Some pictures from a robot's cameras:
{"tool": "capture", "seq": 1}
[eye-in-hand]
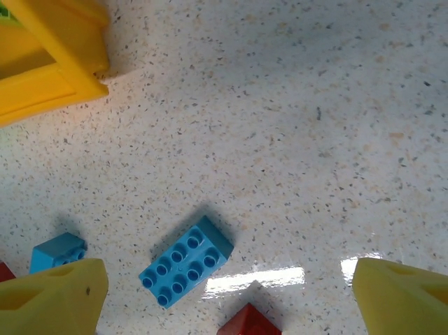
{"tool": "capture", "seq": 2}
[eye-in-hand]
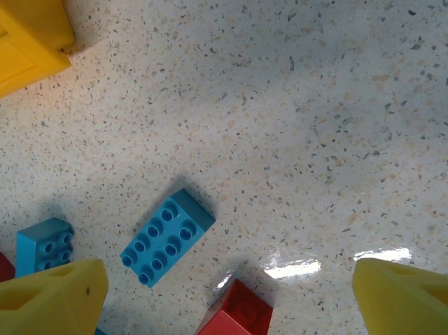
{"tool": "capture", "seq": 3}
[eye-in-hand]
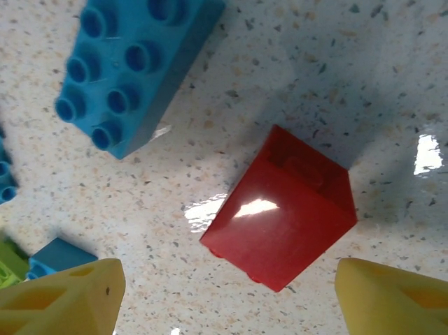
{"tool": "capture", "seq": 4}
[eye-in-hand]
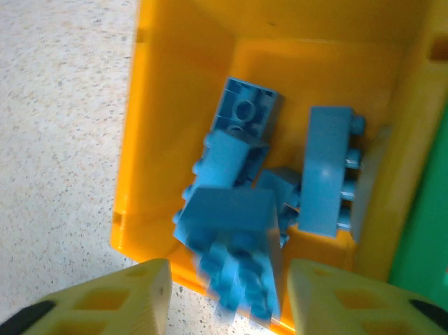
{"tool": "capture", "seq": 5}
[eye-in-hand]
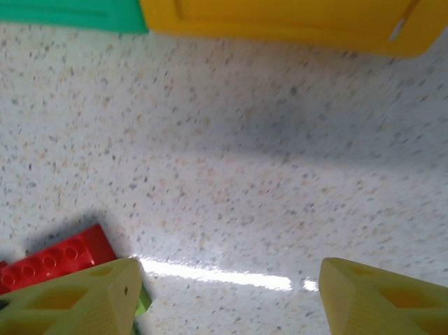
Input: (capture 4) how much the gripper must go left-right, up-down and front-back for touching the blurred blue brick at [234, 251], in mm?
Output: To bring the fingertips to the blurred blue brick at [234, 251], the gripper must move 2 mm right, 11 mm up and 3 mm back.
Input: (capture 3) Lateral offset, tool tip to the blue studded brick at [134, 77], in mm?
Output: The side offset from the fingertips to the blue studded brick at [134, 77] works out to 30 mm left.
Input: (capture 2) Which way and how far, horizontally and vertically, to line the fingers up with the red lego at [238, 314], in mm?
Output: In the plane normal to the approach direction, the tool must move to align with the red lego at [238, 314] by 6 mm right and 74 mm down.
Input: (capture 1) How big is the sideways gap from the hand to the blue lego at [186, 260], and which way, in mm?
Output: Measured left/right from the fingertips, the blue lego at [186, 260] sits 28 mm left.
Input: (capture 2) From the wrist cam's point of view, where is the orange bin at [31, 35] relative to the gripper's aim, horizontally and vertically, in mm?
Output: The planar move that aligns the end effector with the orange bin at [31, 35] is 108 mm left and 73 mm up.
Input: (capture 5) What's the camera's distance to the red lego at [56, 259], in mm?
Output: Seen from the camera, the red lego at [56, 259] lies at a depth of 162 mm.
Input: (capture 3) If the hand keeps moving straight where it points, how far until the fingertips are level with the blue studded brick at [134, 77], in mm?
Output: In the gripper's forward direction, the gap from the tips to the blue studded brick at [134, 77] measures 22 mm.
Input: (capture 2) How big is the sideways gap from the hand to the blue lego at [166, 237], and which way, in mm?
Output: Laterally, the blue lego at [166, 237] lies away from the gripper tips by 38 mm left.
